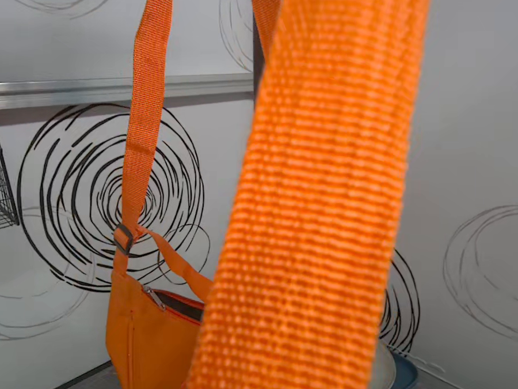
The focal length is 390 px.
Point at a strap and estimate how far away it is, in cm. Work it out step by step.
Location: (322, 150)
Opposite edges: (228, 228), (389, 258)
Apparent span = sqrt((389 - 228)^2 + (258 - 228)^2) = 164 px
Real span: about 2.7 cm
Depth = focal length * real span / apparent span = 390 * 2.7 / 164 = 6.4 cm
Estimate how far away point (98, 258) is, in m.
0.655
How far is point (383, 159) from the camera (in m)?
0.062
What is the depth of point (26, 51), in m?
0.501
